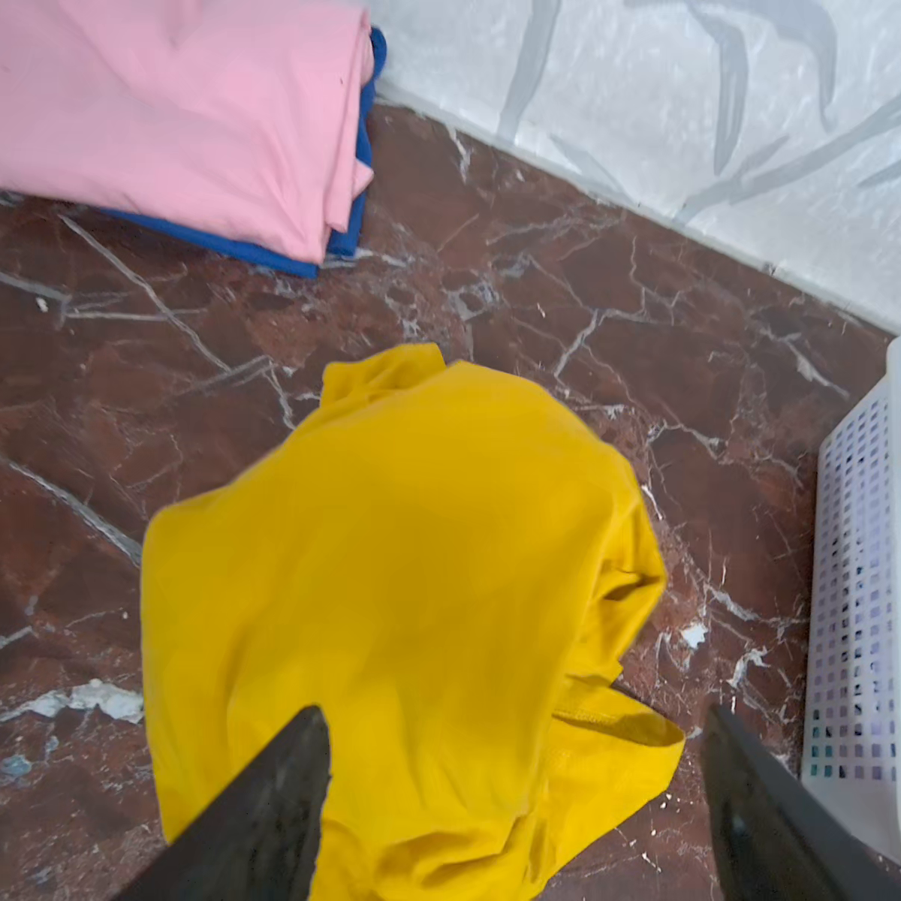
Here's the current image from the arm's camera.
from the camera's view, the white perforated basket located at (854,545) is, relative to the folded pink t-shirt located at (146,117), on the right.
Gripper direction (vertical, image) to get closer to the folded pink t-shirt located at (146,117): up.
